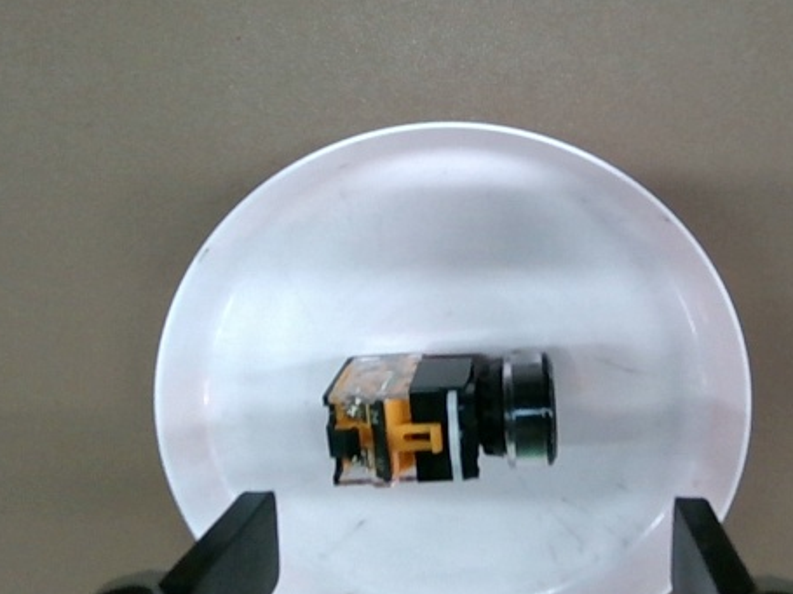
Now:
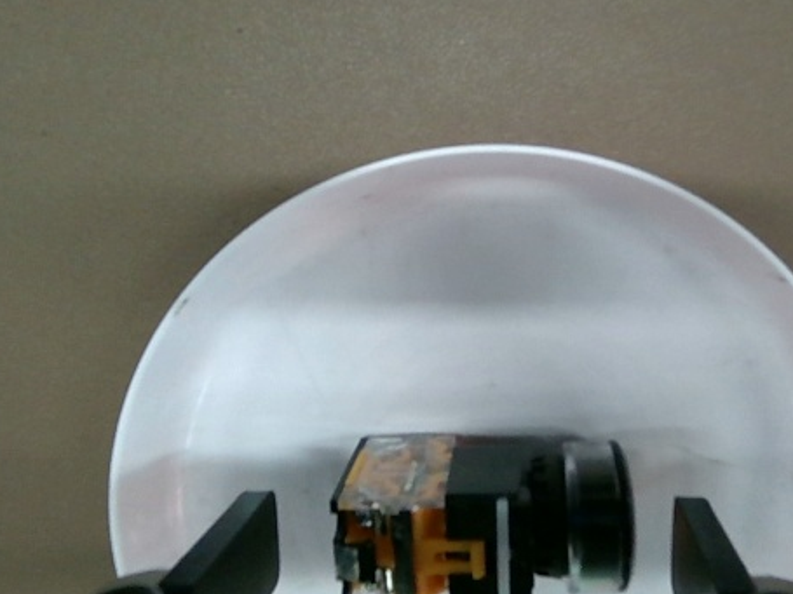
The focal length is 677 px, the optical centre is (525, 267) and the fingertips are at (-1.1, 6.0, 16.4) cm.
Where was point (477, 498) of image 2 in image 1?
[434, 393]
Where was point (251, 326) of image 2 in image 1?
[257, 272]
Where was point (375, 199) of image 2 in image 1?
[350, 168]
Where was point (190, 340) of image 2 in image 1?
[210, 284]
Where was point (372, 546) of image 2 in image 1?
[356, 431]
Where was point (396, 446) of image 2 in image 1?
[375, 363]
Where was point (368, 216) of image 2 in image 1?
[345, 182]
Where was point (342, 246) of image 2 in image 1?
[326, 206]
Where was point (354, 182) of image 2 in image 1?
[332, 154]
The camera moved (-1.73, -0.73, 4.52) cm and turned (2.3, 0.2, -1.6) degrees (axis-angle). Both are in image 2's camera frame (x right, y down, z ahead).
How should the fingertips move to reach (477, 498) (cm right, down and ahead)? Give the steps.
Match in image 1: (434, 393)
Lens distortion: small
Without the rotation = (434, 393) rotated by (-2.3, -0.2, 1.6) degrees = (427, 419)
Disparity in y = 419 - 498 = -79 px
Pixels from centre = 419 - 267 = 152 px
Depth = (focal length · move down - pixels from centre · move ahead) / disparity = (677 · (-0.73) - 152 · 4.52) / (-79) = (-494.21 - 687.04) / (-79) = -1181.25 / (-79) = 15.0 cm
Right of the camera = (x - centre x) · depth / focal length = (477 - 525) · 15.0 / 677 = -1.1 cm
Down from the camera = (y - centre y) · depth / focal length = (498 - 267) · 15.0 / 677 = 5.1 cm
Offset = (right, down, depth) - fingertips = (-1.1, 5.1, 15.0) - (-1.1, 6.0, 16.4) = (0.0, -0.9, -1.4) cm
Between the fingers? maybe
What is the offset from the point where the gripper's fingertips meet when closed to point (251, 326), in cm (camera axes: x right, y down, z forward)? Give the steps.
Match in image 1: (257, 272)
Lens distortion: small, but the parallax is too slight for a reliable depth
Estimated depth ≈ 16.5 cm
Right of the camera = (x - centre x) · depth / focal length = (251 - 525) · 16.5 / 677 = -6.7 cm
Down from the camera = (y - centre y) · depth / focal length = (326 - 267) · 16.5 / 677 = 1.4 cm
Offset = (right, down, depth) - fingertips = (-6.7, 1.4, 16.5) - (-1.1, 6.0, 16.4) = (-5.6, -4.6, 0.1) cm
Between the fingers? no
